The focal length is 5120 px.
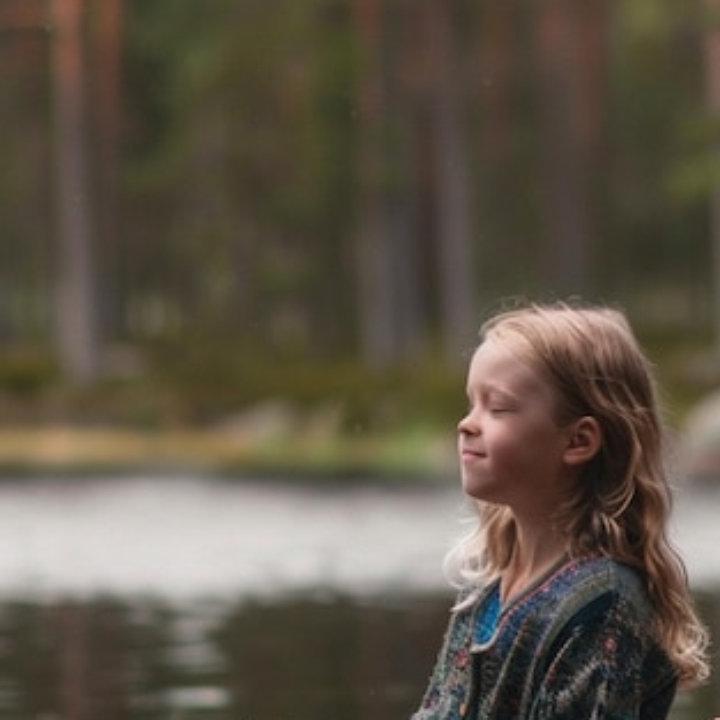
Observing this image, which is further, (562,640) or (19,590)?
(19,590)

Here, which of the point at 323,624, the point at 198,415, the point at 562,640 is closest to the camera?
the point at 562,640

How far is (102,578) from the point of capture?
33.2 metres

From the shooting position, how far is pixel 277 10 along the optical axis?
77.5 m

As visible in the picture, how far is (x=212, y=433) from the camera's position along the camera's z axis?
65.7 m

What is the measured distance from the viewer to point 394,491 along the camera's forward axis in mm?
51251

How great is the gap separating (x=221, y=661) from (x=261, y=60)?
2176 inches

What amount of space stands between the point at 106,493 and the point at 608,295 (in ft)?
86.5

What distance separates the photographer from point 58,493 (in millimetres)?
50861

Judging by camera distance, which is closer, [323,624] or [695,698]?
[695,698]

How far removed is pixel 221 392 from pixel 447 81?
253 inches

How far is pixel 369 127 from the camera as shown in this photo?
73.6 metres

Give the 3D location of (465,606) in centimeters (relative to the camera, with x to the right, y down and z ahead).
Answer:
(20, 47, 977)

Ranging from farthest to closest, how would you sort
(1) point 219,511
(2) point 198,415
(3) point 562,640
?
(2) point 198,415 > (1) point 219,511 > (3) point 562,640

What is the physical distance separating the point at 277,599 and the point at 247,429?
34.6 meters

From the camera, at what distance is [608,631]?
9.35 metres

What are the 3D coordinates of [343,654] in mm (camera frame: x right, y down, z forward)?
(-76, 1381, 23988)

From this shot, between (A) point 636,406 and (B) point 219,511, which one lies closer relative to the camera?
(A) point 636,406

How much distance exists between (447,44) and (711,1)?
32.9 feet

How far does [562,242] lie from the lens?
238 ft

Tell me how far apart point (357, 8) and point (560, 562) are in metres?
66.6

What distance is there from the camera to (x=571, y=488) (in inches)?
385

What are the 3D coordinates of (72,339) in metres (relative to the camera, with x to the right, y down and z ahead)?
(-3.96, -0.28, 70.67)
